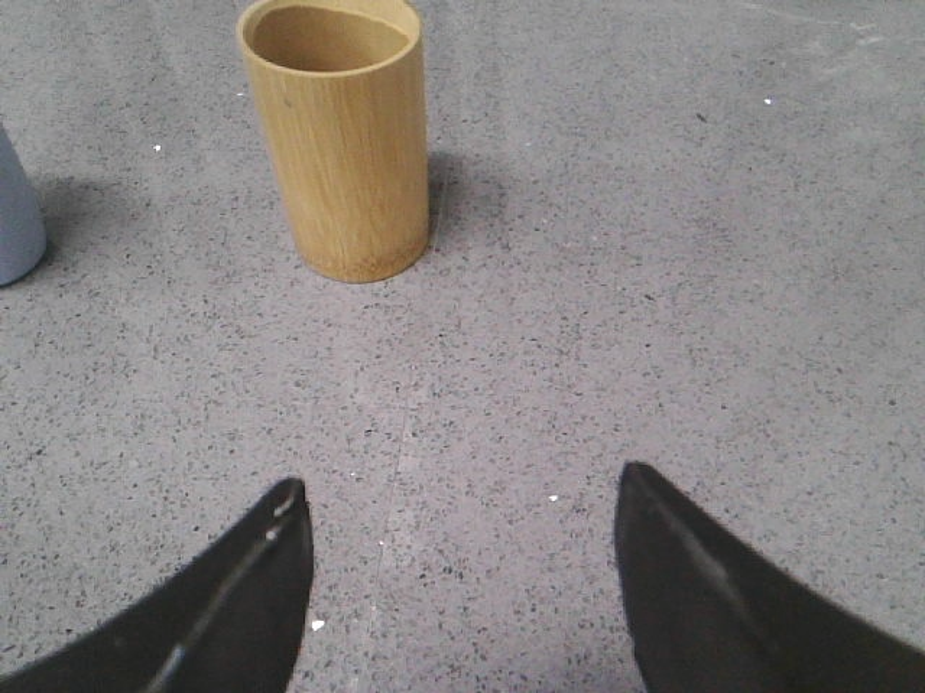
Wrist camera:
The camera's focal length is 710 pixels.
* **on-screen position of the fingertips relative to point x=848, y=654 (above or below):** Above
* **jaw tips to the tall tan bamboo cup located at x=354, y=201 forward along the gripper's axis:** 24.8 cm
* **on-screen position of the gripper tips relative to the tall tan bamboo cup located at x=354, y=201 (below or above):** Below
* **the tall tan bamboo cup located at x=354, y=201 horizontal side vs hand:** Left
